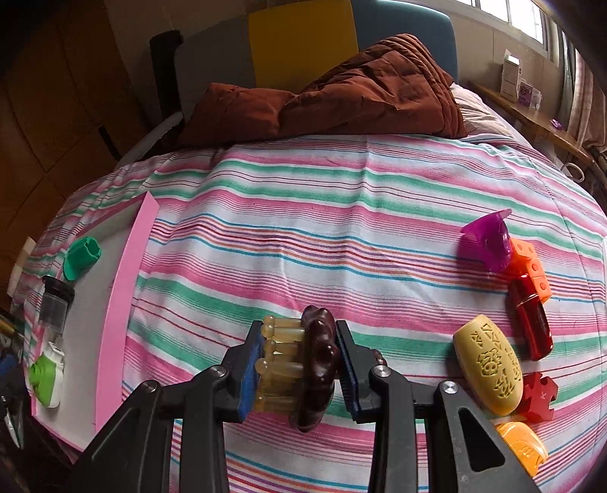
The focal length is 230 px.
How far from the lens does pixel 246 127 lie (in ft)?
0.953

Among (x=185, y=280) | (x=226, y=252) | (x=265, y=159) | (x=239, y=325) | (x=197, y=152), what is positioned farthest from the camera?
(x=197, y=152)

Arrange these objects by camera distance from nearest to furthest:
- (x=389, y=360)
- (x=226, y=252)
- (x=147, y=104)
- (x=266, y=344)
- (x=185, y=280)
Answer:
(x=266, y=344) < (x=389, y=360) < (x=185, y=280) < (x=226, y=252) < (x=147, y=104)

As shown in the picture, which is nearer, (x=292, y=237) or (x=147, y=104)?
(x=292, y=237)

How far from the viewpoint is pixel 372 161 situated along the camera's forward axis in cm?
25.0

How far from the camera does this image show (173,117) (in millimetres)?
734

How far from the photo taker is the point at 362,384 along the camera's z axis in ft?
0.237

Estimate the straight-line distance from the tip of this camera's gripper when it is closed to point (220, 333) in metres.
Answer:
0.063

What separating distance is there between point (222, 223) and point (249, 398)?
0.586 feet

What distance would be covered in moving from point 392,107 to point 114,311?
408 millimetres

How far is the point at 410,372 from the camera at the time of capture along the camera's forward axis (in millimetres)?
123

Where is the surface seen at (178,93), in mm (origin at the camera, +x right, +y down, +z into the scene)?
(-511, -733, 696)

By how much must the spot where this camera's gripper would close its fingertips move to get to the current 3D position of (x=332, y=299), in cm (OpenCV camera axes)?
(2.2, -1.3, 3.1)

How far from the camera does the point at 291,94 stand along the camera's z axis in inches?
11.75

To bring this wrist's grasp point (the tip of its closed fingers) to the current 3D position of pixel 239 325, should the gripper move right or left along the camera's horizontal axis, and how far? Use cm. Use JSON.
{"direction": "left", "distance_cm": 4.2}

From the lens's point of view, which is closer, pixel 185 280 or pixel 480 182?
pixel 185 280

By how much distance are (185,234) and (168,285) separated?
0.062 metres

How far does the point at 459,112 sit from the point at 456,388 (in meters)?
0.441

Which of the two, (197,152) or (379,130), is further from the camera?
(197,152)

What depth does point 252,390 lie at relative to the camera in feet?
0.257

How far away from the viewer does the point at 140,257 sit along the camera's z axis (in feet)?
0.678

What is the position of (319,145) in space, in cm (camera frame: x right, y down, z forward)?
(2.9, -16.1, 28.5)

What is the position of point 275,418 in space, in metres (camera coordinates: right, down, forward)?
(-0.014, 0.092, 0.117)

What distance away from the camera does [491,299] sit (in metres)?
0.139

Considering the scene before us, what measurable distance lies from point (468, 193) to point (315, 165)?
0.186 metres

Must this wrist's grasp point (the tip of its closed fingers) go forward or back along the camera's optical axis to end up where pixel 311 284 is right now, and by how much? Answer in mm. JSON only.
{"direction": "forward", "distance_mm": 40}

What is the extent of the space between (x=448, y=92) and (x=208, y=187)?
0.440 metres
